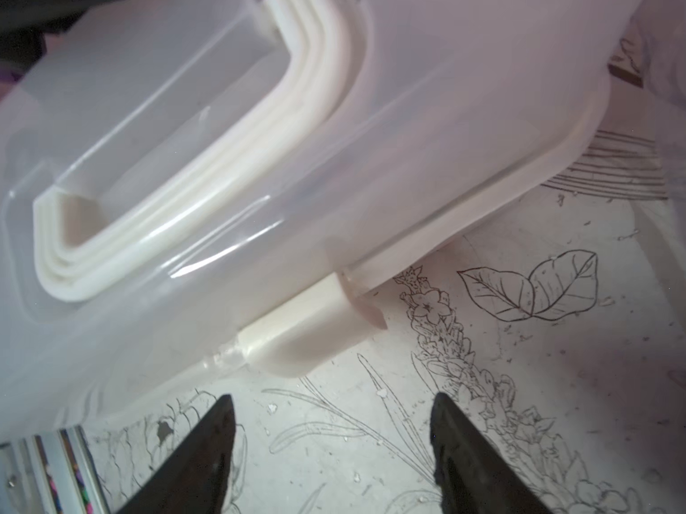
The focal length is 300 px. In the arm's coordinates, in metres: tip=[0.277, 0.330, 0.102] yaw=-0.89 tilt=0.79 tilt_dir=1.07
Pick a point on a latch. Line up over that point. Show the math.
Latch: at (309, 330)
Spot straight below the gripper: (389, 372)
Error right in the picture ≈ -0.013 m
Error up in the picture ≈ 0.024 m
Picture right, in the arm's axes = (cos(yaw), sin(yaw)) = (cos(-0.89), sin(-0.89)) = (0.629, -0.777)
Picture up, in the arm's axes = (-sin(yaw), cos(yaw)) = (0.777, 0.629)
Move = error right · picture right + error up · picture up = -0.013 · (0.629, -0.777) + 0.024 · (0.777, 0.629) = (0.010, 0.025) m
Target = tip + move = (0.277, 0.330) + (0.010, 0.025) = (0.287, 0.355) m
Distance to move = √(0.010² + 0.025²) = 0.027 m
Lined up to begin with (within 0.02 m)? 0.027 ≥ 0.02, so no
